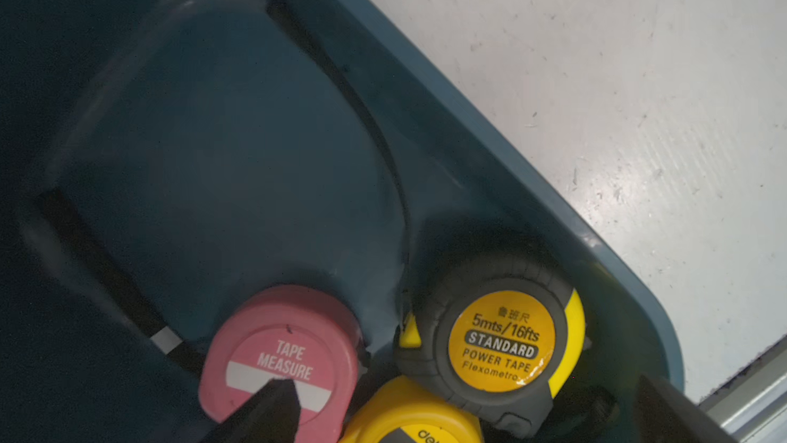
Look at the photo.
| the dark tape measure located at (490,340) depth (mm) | 129 |
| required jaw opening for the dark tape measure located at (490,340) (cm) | 6.1 |
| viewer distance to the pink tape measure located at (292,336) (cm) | 13.8 |
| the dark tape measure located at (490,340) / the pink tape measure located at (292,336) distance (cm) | 7.6 |
